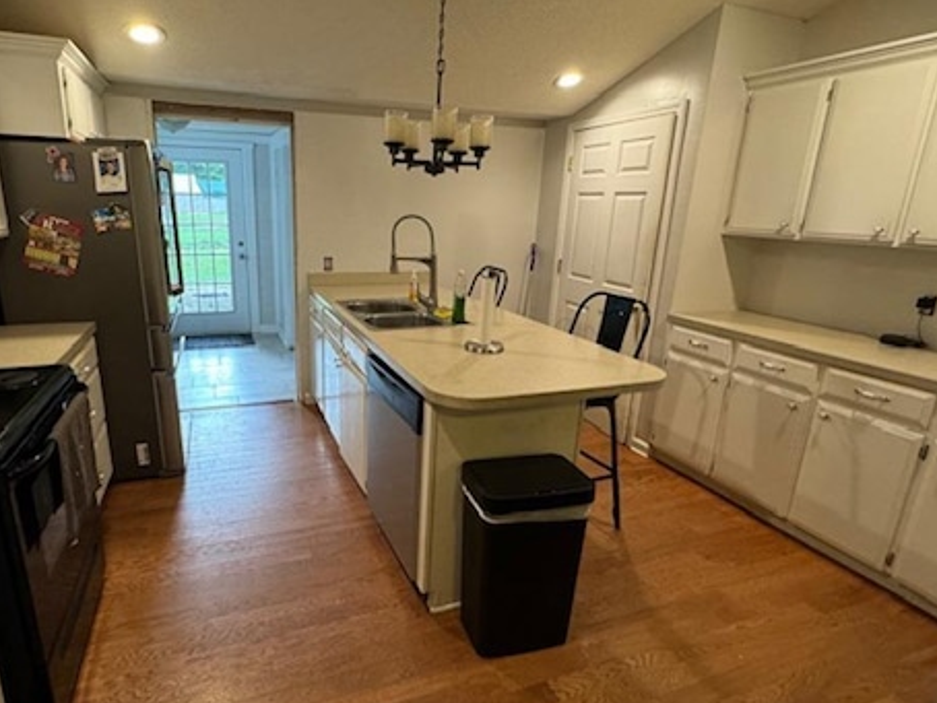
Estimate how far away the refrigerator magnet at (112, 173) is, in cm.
253.7
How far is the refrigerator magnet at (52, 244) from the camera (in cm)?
253.3
